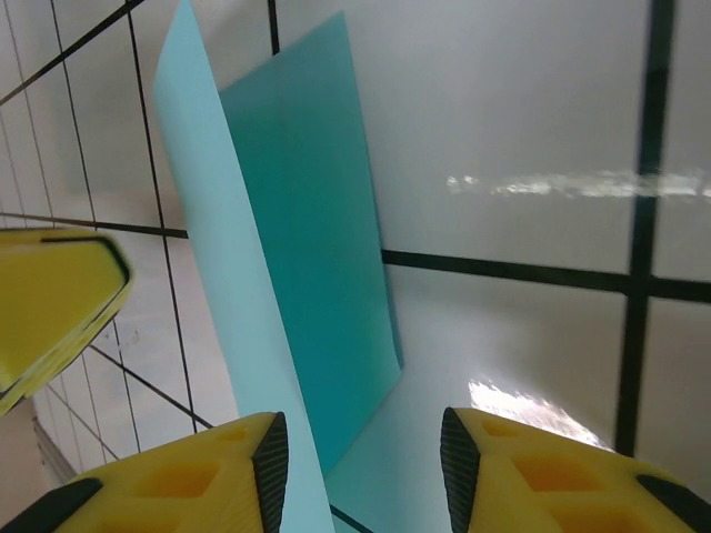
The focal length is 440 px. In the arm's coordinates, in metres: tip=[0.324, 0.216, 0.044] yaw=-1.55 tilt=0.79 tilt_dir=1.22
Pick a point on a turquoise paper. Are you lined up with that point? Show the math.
Turquoise paper: at (294, 121)
Going straight down, the gripper lands at: (447, 381)
Gap right in the picture ≈ -0.053 m
Gap up in the picture ≈ 0.071 m
Picture right, in the arm's axes = (cos(yaw), sin(yaw)) = (cos(-1.55), sin(-1.55)) = (0.021, -1.000)
Picture up, in the arm's axes = (-sin(yaw), cos(yaw)) = (1.000, 0.021)
Move = gap right × picture right + gap up × picture up = -0.053 × (0.021, -1.000) + 0.071 × (1.000, 0.021) = (0.070, 0.054) m
New position = tip + move = (0.324, 0.216) + (0.070, 0.054) = (0.394, 0.270) m
Distance to move = √(0.070² + 0.054²) = 0.088 m
Lined up (within 0.02 m)? 0.088 ≥ 0.02, so no
